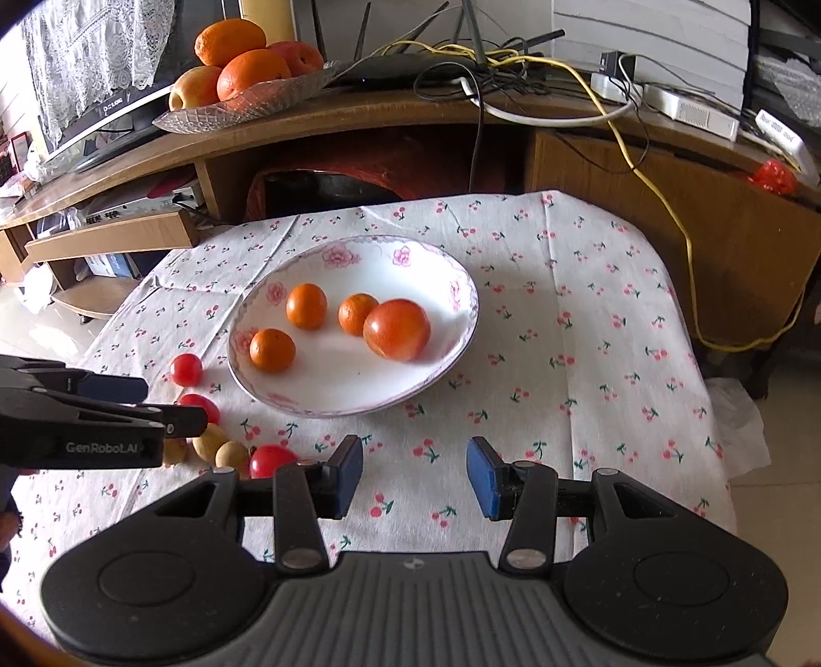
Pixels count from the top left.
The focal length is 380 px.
1. If a card slides sideways across the lens and the large orange-red tomato at (397, 327) is still visible after the red tomato at (186, 369) is hidden, which side did the card come from, left or right?
left
2. Centered and lined up on top of the white floral plate at (334, 376), would the large orange-red tomato at (397, 327) extend past both ends of it?
no
3. If the large orange-red tomato at (397, 327) were pushed sideways until it fit snugly against the red tomato at (186, 369), which way would it travel in the photo, left or right?
left
4. In a largest-first ranking, would it be wrong to place the red tomato at (186, 369) ahead of the white floral plate at (334, 376)?
yes
